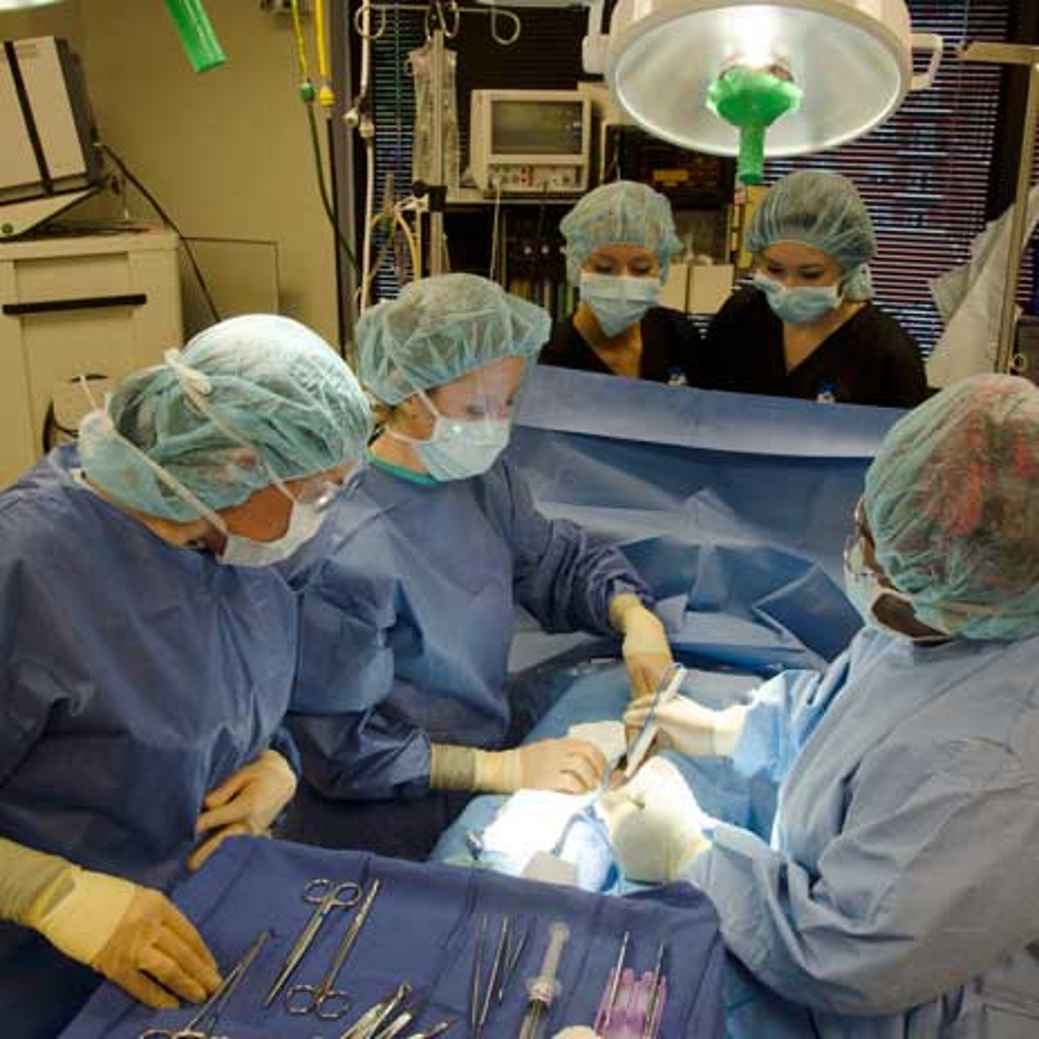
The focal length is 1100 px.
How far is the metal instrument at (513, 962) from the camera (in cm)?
102.7
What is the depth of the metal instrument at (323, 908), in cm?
109.1
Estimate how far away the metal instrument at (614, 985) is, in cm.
99.7
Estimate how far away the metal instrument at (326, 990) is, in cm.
97.8
